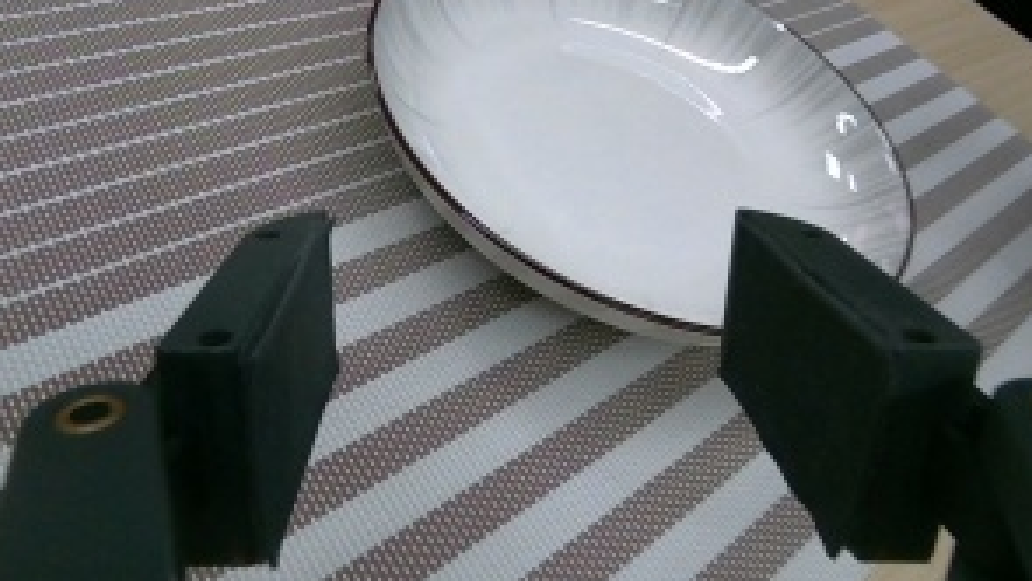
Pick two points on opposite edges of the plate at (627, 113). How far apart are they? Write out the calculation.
True size ≈ 17.4 cm
Edge pixels: (376, 13), (901, 276)
Size in pixels = √((901 - 376)² + (276 - 13)²) = 587 px
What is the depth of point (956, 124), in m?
0.35
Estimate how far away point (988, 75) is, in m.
0.40
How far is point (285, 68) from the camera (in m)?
0.26
